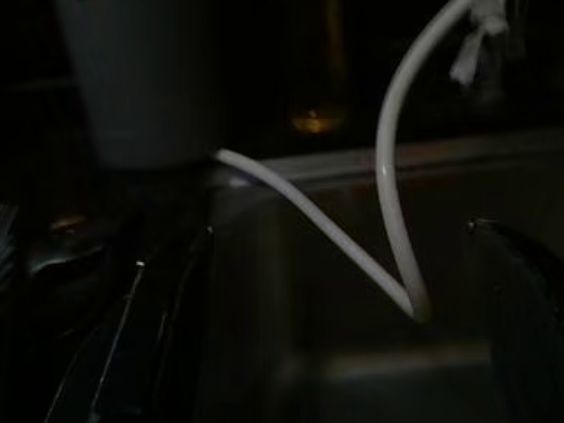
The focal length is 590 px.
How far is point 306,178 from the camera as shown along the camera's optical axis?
467mm

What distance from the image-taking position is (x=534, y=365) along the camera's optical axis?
84 mm

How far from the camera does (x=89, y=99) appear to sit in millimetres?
430

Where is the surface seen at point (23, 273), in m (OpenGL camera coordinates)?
(-0.125, -0.029, -0.290)

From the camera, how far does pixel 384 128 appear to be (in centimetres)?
33.3

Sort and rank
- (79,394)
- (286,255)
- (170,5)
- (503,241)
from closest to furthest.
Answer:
(79,394), (503,241), (170,5), (286,255)

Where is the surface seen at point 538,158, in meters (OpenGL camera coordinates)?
(0.207, 0.043, -0.466)

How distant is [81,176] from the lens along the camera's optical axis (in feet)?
1.51

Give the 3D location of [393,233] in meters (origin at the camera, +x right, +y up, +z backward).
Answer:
(0.061, -0.012, -0.323)

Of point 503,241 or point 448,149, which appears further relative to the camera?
point 448,149

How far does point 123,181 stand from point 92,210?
1.71 inches

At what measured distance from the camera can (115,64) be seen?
1.326ft

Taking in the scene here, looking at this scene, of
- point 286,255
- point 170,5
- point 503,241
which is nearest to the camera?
point 503,241

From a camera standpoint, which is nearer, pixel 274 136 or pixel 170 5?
pixel 170 5

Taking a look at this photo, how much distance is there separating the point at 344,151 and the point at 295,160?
0.04 m

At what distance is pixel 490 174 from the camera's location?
0.47 meters

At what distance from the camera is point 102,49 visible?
400mm

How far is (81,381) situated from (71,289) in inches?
9.10

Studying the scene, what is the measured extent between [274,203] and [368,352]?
166 millimetres

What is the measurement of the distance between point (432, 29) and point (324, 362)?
0.29 metres

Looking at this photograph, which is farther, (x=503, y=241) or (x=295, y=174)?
(x=295, y=174)

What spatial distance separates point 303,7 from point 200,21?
8.4 centimetres

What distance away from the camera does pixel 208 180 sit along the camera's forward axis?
1.533 ft
